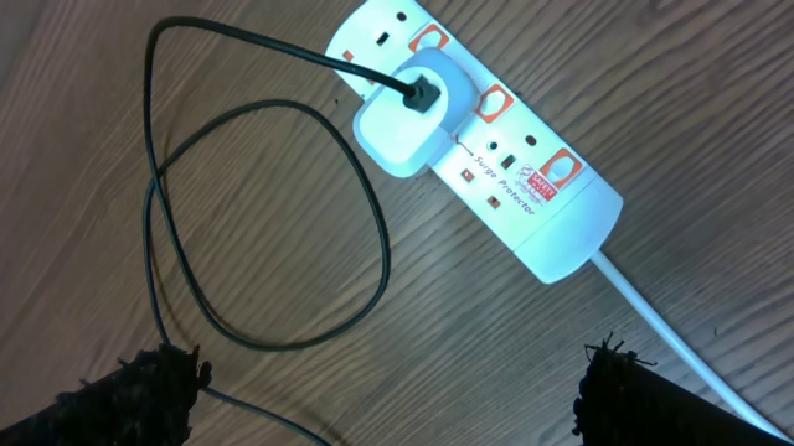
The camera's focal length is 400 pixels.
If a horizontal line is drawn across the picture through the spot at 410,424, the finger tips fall above it.
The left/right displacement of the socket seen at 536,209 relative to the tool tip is 8 cm right.
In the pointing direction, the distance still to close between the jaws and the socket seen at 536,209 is 14 cm.
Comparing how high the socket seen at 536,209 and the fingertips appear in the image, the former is higher.
